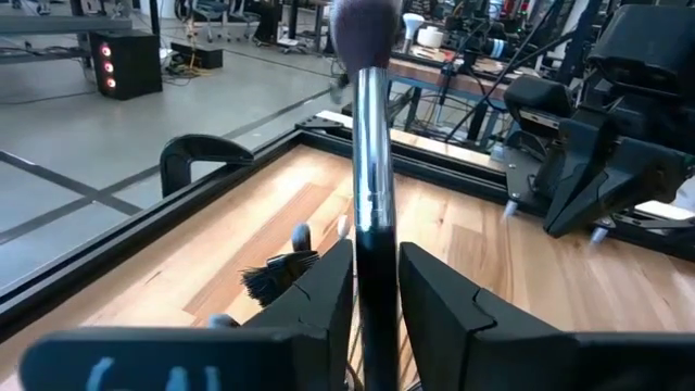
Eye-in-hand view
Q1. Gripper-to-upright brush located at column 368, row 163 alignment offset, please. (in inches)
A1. 0.2 inches to the left, then 1.2 inches up

